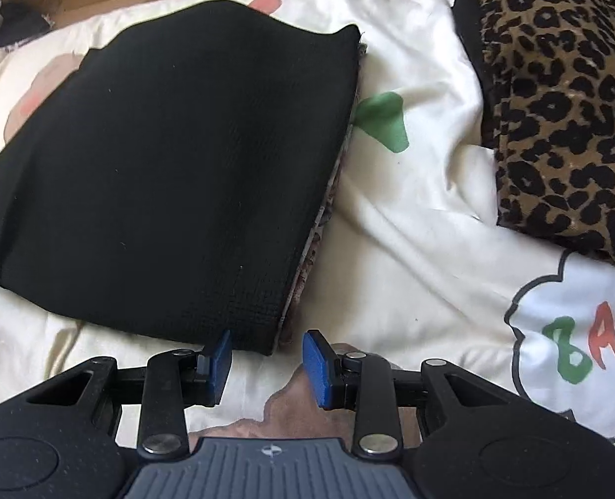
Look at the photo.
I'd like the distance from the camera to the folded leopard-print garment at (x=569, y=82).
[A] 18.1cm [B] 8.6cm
[A]
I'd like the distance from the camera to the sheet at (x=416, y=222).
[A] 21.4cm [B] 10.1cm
[A]
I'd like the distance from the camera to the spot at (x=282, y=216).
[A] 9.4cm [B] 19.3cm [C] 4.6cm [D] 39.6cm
[B]
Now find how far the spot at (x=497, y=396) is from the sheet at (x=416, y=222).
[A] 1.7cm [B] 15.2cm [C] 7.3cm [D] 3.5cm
[B]
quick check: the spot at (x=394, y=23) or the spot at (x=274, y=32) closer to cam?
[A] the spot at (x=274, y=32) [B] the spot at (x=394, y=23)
[A]
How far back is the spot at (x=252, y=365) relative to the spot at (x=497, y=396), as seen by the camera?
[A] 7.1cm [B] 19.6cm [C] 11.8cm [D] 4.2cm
[C]
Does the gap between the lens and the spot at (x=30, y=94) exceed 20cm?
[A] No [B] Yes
[B]
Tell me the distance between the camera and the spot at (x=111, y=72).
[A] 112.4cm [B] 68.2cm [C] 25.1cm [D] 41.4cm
[C]
